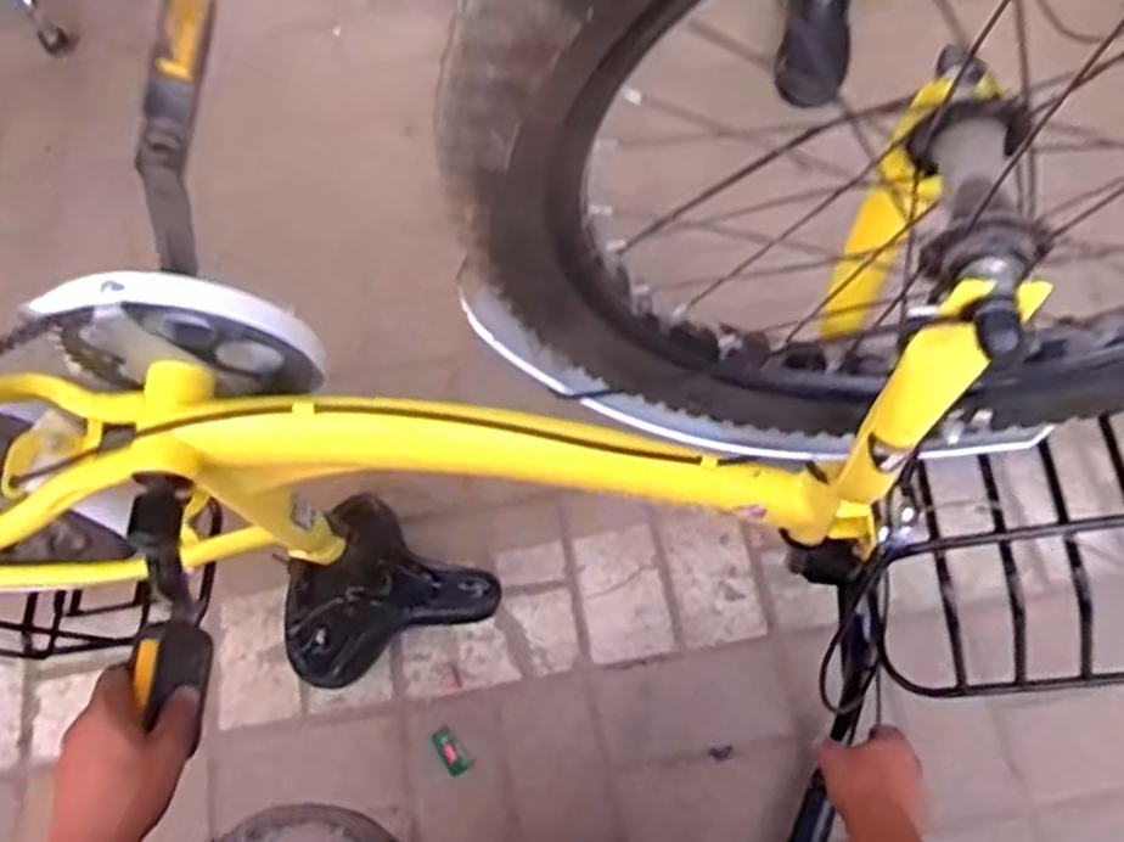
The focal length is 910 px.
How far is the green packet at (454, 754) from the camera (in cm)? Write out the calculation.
Opposite edges: (436, 730), (465, 772)
True span ≈ 5.2 cm
Span in the image = √((465 − 436)² + (772 − 730)²) = 51 px
Depth = focal length × true span / span in the image = 910 × 5.2 / 51 = 92.8 cm
